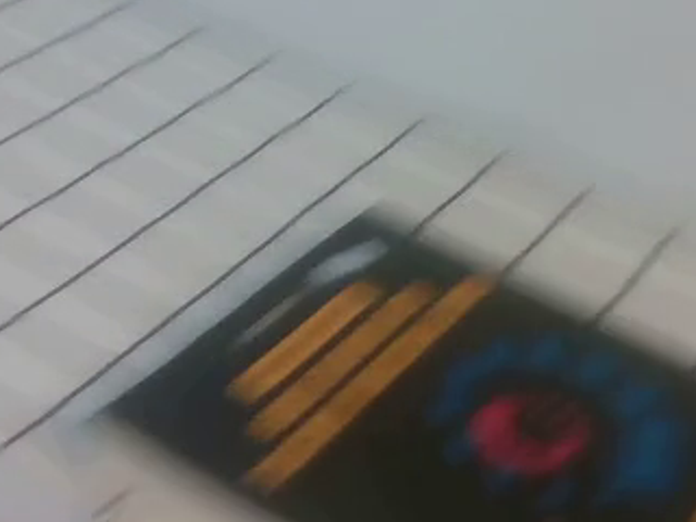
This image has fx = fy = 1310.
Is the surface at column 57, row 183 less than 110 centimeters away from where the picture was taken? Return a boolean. True
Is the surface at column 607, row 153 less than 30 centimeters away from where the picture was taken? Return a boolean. False
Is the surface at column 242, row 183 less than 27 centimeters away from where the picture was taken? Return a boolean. False
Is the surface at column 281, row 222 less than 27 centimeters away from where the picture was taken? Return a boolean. False
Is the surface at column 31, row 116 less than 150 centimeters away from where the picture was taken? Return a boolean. True
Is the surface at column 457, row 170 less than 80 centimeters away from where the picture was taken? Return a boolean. True
